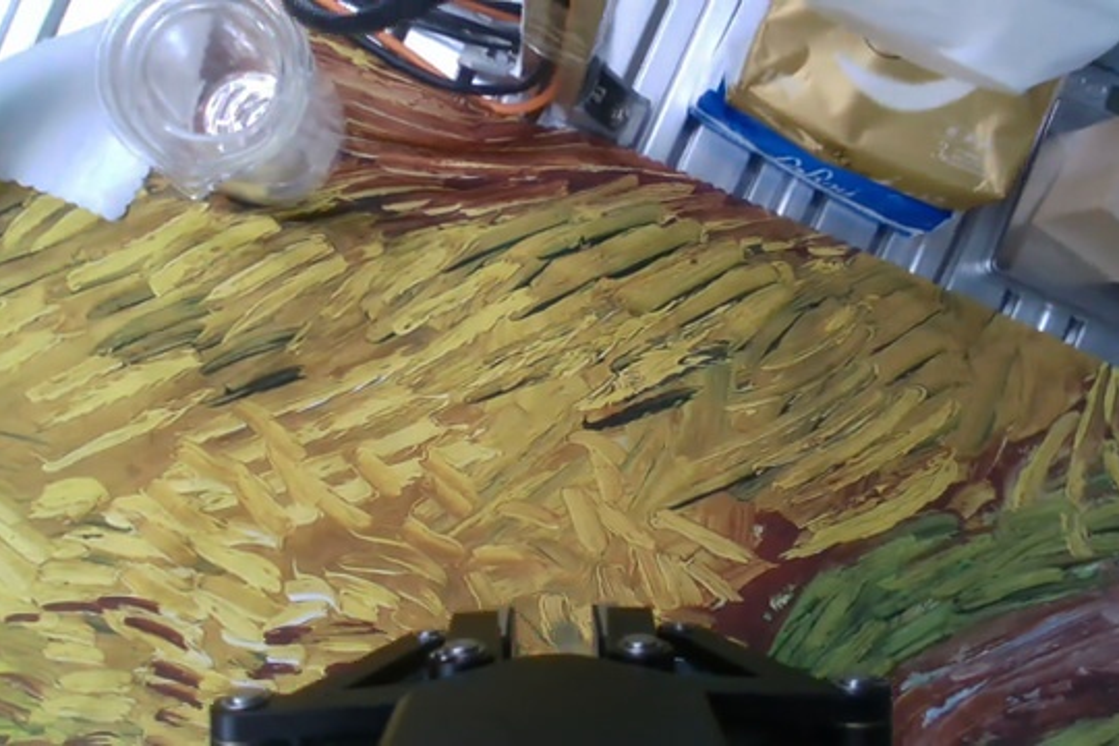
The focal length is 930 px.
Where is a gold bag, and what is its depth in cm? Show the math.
Position in the image: (941, 146)
Edges: (747, 64), (1026, 153)
Apparent size = √((1026 − 747)² + (153 − 64)²) = 293 px
Actual size ≈ 13.2 cm
Distance from the camera = focal length × actual size / apparent size = 930 × 13.2 / 293 = 41.9 cm
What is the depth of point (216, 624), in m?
0.489
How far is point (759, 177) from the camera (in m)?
0.505
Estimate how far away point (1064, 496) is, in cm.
51.9
